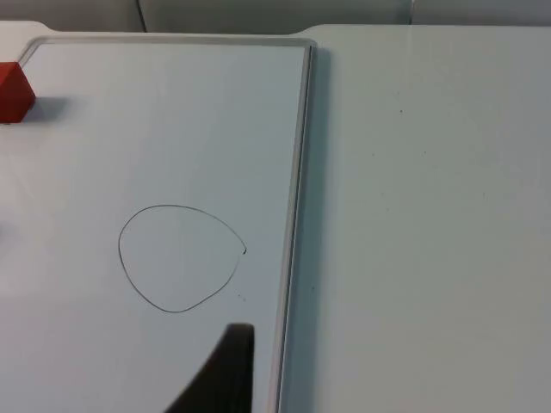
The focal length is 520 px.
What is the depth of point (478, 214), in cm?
49.0
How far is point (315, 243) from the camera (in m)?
0.478
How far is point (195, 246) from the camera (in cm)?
47.9
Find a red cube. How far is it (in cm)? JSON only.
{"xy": [18, 98], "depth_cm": 60.8}
